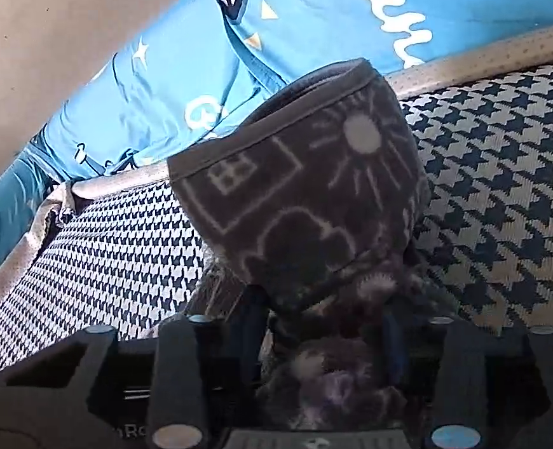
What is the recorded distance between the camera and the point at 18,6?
4.113 feet

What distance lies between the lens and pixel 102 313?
49.6 centimetres

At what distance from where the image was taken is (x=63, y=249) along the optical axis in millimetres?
747

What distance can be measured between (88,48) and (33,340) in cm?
111.3

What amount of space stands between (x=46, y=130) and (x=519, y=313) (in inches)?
38.55

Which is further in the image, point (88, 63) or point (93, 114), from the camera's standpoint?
point (88, 63)

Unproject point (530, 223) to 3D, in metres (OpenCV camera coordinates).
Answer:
(0.120, 0.001, 0.202)

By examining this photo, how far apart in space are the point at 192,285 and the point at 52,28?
1.329 metres

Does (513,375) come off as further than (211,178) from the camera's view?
No

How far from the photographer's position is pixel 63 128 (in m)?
0.852

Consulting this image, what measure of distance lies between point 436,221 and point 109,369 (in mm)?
206

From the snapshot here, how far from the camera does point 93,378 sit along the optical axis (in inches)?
2.88

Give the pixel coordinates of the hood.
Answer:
[312,178]

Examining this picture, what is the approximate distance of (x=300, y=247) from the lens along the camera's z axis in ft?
0.443

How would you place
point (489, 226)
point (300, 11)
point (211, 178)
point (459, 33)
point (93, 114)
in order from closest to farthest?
point (211, 178)
point (489, 226)
point (459, 33)
point (300, 11)
point (93, 114)

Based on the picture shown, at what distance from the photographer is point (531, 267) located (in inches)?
7.42

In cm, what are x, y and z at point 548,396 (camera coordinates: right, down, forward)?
(4.1, 2.7, 6.0)

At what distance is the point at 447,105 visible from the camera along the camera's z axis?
1.010 ft
